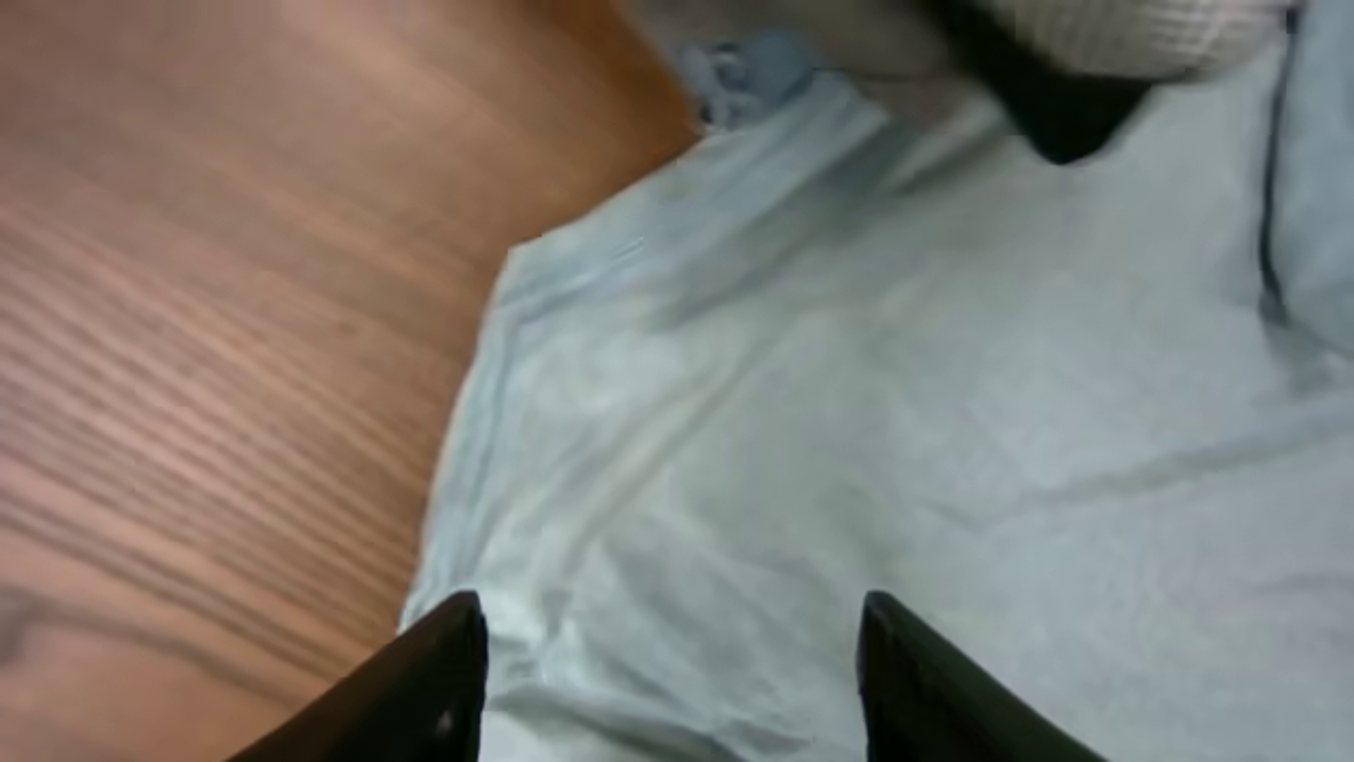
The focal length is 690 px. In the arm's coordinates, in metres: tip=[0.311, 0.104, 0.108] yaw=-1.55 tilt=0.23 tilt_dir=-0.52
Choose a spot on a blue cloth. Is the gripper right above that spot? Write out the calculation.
Blue cloth: at (889, 382)
Where the gripper would land: (628, 390)
Offset right in the image ≈ 0.085 m
Offset up in the image ≈ 0.000 m
Image right, in the arm's axes = (cos(yaw), sin(yaw)) = (cos(-1.55), sin(-1.55)) = (0.021, -1.000)
Image up, in the arm's axes = (-sin(yaw), cos(yaw)) = (1.000, 0.021)
Move = offset right × image right + offset up × image up = 0.085 × (0.021, -1.000) + 0.000 × (1.000, 0.021) = (0.002, -0.085) m
New position = tip + move = (0.311, 0.104) + (0.002, -0.085) = (0.313, 0.019) m
Distance to move = √(0.002² + (-0.085)²) = 0.085 m
Lined up (within 0.02 m)? 0.085 ≥ 0.02, so no
